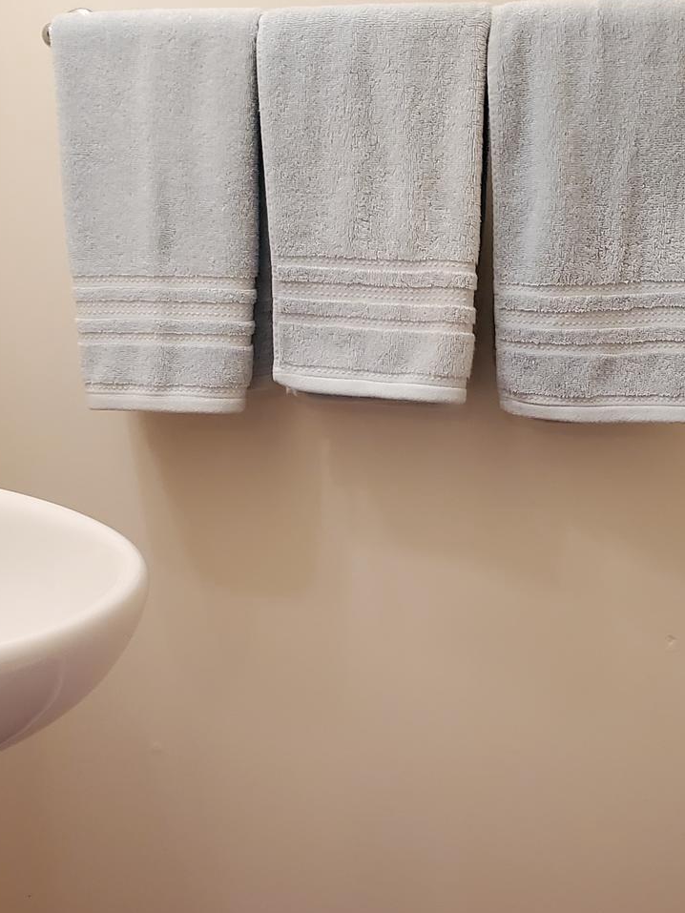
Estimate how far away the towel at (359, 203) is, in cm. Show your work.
Edge pixels: (372, 5), (372, 398)
Actual size ~ 35.7 cm
Size in pixels = 398 - 5 = 393 px
Focal length ~ 1470 px
Depth = focal length * actual size / size in pixels = 1470 * 35.7 / 393 = 133.5 cm
